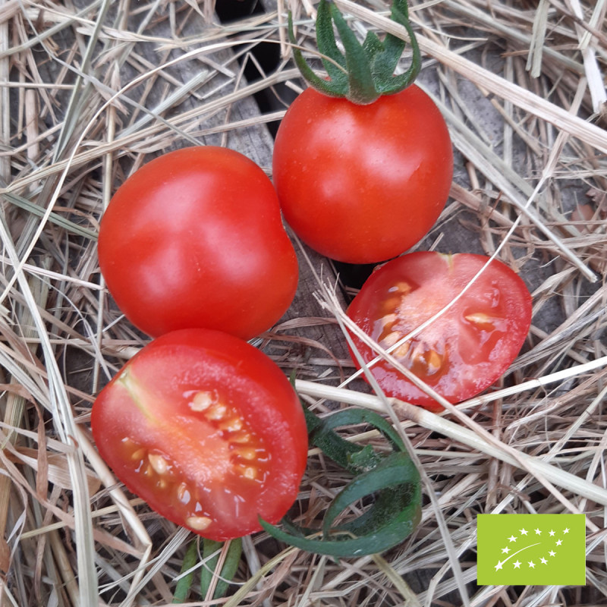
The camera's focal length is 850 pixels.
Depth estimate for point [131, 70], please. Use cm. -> 14.9
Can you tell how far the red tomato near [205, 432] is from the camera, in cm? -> 12.4
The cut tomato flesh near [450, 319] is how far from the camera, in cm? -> 14.1
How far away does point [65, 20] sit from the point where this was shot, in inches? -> 5.7
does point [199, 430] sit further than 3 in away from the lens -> yes
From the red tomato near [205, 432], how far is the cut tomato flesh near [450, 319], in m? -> 0.045
